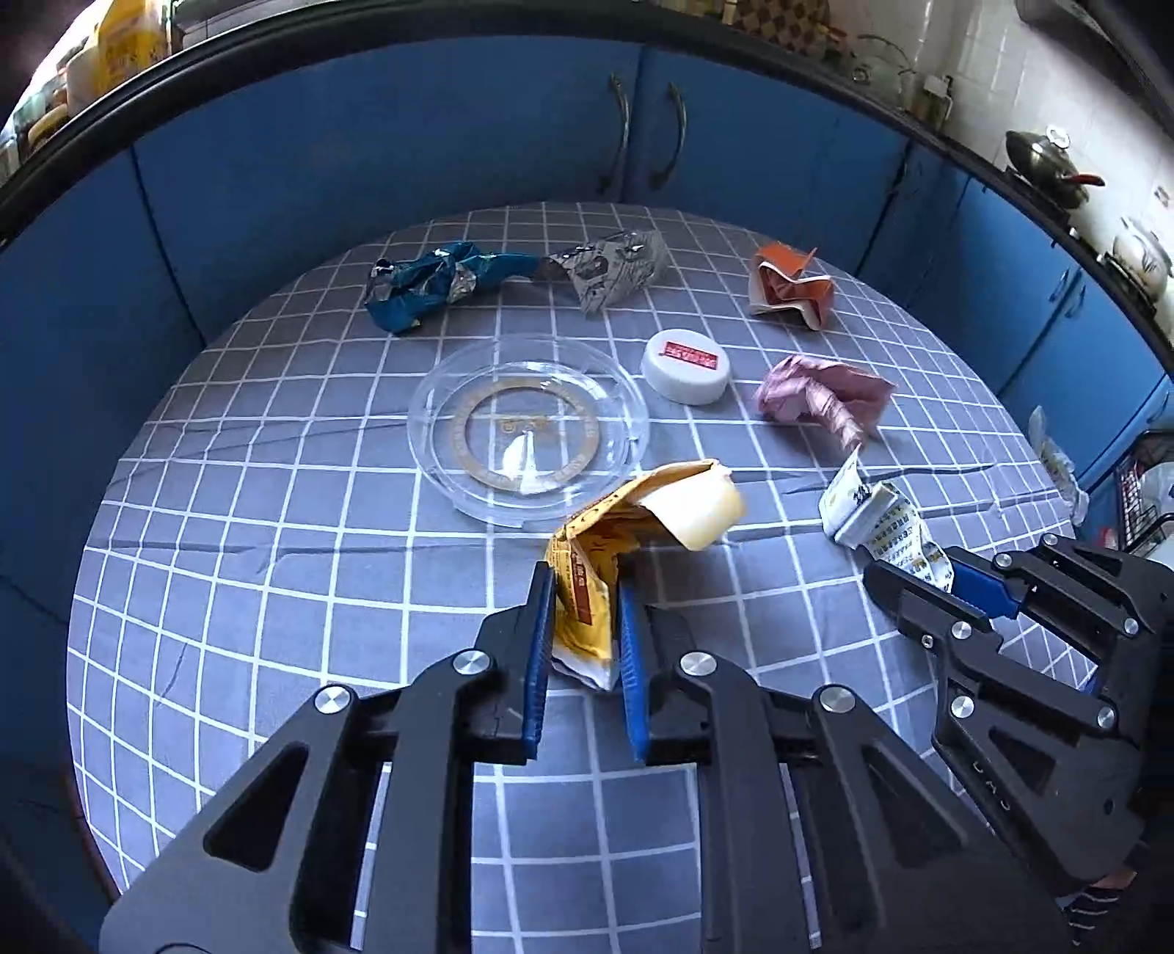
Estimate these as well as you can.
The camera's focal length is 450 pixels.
Which side of the image centre has room free of the white printed wrapper located at (877, 522), right or left?
Answer:
left
In a coordinate system for this image where y increases upward, would the grey printed wrapper located at (613, 268) get a lower y value than the white printed wrapper located at (877, 522)?
Answer:
no
A robot must reject the incorrect claim about distance to the camera. Which does it reject: the white printed wrapper located at (877, 522) is nearer or the grey printed wrapper located at (613, 268) is nearer?
Answer:
the grey printed wrapper is nearer
Suppose the grey printed wrapper located at (613, 268) and the white printed wrapper located at (877, 522) swapped positions. From the camera's view, which side of the white printed wrapper located at (877, 522) would the grey printed wrapper located at (613, 268) sit on, right or left?
Answer:
right
If a horizontal line sweeps down the photo from its top edge, which would it touch first, the blue foil wrapper located at (441, 283) or the white printed wrapper located at (877, 522)?
Answer:
the blue foil wrapper
If the left and right halves of the photo were swapped, would the pink crumpled wrapper located at (822, 397) end up in the right half?
Answer:
no
